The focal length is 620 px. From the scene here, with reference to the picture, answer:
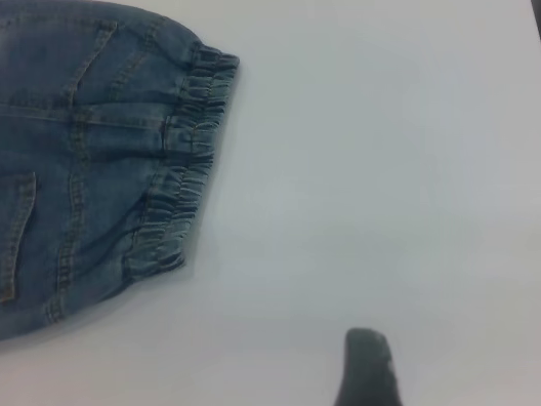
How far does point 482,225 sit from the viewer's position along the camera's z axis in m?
0.442

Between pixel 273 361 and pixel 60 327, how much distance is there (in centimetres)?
14.9

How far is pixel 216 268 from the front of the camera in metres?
0.446

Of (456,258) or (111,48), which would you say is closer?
(456,258)

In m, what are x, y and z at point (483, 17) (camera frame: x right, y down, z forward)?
(0.187, -0.163, 0.551)

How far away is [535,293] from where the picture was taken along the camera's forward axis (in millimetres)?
412

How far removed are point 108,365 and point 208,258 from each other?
0.321ft

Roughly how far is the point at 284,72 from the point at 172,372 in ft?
0.884

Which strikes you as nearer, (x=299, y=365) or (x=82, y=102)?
(x=299, y=365)

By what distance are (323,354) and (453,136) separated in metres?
0.202

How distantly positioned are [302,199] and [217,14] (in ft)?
0.725

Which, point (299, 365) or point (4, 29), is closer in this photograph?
point (299, 365)

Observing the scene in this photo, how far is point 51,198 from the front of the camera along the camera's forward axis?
0.486m

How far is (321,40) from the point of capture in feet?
1.820

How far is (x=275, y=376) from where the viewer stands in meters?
0.400

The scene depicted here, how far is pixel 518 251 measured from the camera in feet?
1.406

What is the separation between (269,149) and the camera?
496mm

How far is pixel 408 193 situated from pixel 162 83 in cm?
23.0

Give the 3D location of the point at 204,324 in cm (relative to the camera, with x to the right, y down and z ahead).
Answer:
(-4.5, 8.2, 42.4)

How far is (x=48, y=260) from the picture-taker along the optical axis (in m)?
0.460

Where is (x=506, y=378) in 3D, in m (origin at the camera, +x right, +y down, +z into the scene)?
(0.146, 0.109, 0.385)
